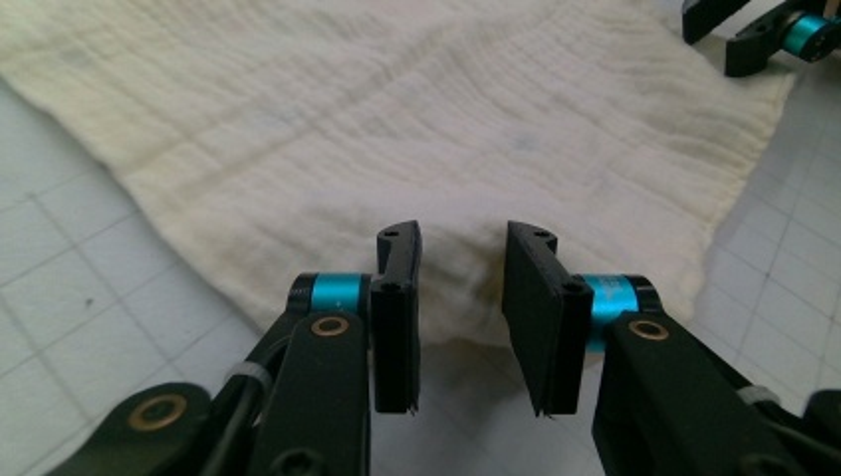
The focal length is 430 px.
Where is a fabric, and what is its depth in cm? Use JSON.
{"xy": [296, 123], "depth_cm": 16.2}
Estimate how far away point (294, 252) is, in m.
0.112
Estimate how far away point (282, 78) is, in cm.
17.5
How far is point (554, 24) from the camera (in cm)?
22.9
